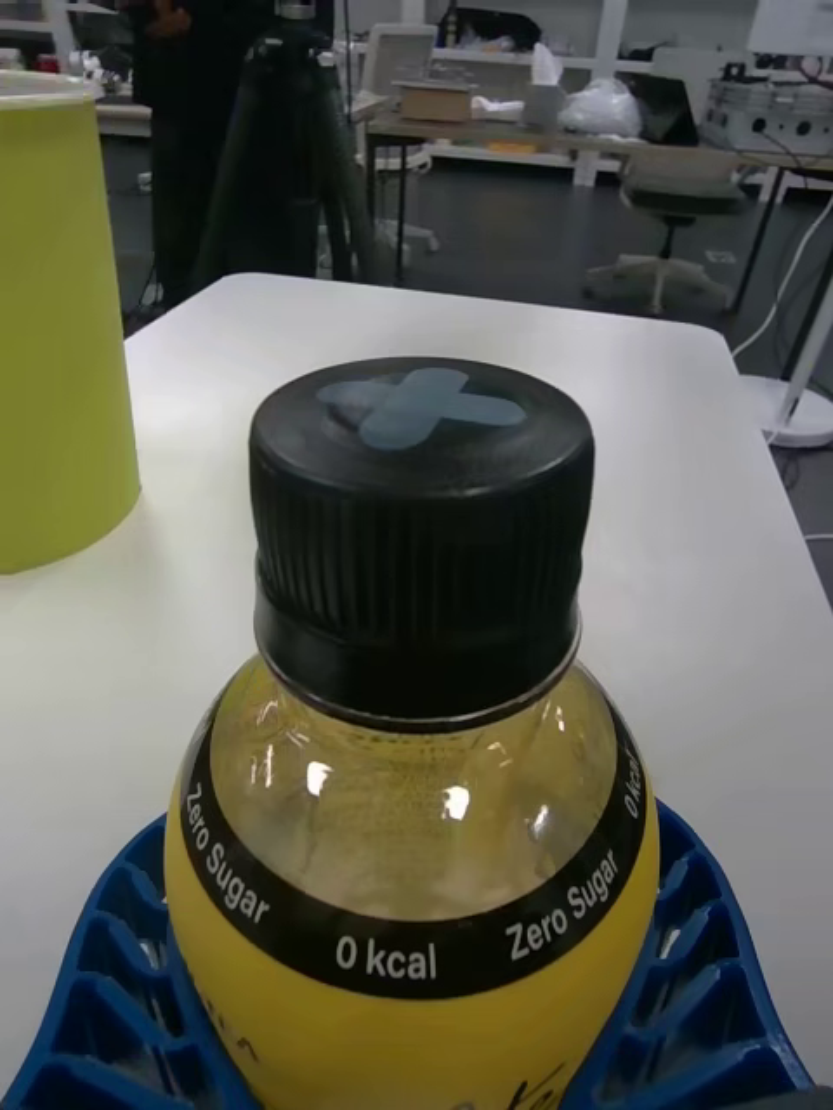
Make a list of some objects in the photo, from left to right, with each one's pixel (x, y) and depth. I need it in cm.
black tripod: [288, 158], 123.4 cm
office chair: [394, 52], 266.8 cm
tissue box: [422, 101], 239.3 cm
tissue box: [544, 104], 238.5 cm
white plastic bag: [606, 106], 232.4 cm
computer monitor: [663, 101], 234.1 cm
office chair: [677, 188], 278.3 cm

